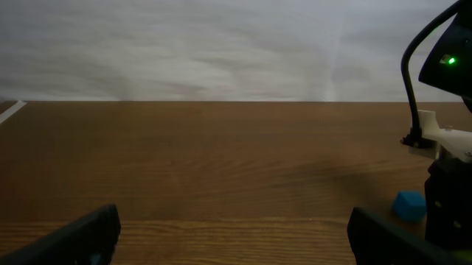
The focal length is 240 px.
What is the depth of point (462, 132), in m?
0.250
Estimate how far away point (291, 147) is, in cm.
45.4
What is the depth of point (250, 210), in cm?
32.2
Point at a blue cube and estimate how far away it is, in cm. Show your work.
Location: (409, 206)
Edge pixels: (409, 191), (409, 221)
Span in pixels = 221 - 191 = 30 px
Actual span ≈ 3.7 cm
Distance from the camera = focal length * actual span / span in pixels = 240 * 3.7 / 30 = 29.6 cm
